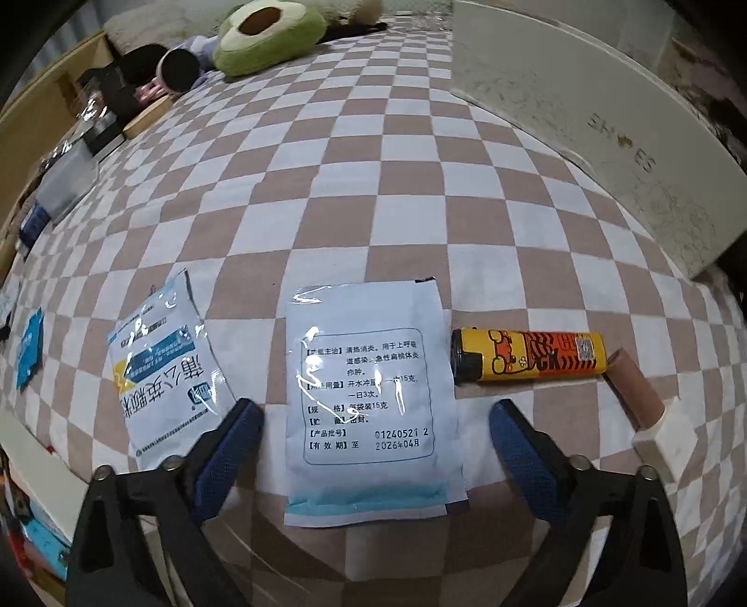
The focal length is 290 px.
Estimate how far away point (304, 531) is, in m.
0.088
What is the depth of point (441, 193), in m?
0.156
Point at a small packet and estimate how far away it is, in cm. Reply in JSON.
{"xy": [372, 439], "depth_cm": 9.8}
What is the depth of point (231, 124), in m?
0.209
